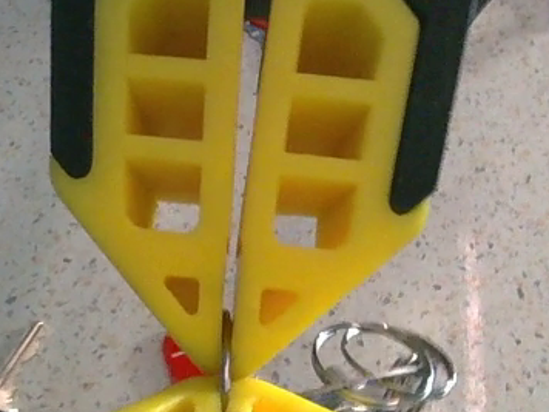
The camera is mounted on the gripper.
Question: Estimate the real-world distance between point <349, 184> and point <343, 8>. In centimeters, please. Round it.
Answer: In the real scene, point <349, 184> and point <343, 8> are separated by 2 centimetres, point to point.

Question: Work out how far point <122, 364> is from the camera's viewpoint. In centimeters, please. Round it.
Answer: Point <122, 364> has a depth from the camera of 25 centimetres.

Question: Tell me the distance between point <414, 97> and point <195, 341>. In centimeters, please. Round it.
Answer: As the crow flies, point <414, 97> to point <195, 341> is 5 centimetres.

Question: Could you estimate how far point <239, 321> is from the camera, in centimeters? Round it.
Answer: Point <239, 321> sits 9 centimetres from the camera.

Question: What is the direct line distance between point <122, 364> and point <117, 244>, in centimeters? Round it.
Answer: The segment joining point <122, 364> and point <117, 244> has a length of 18 centimetres.

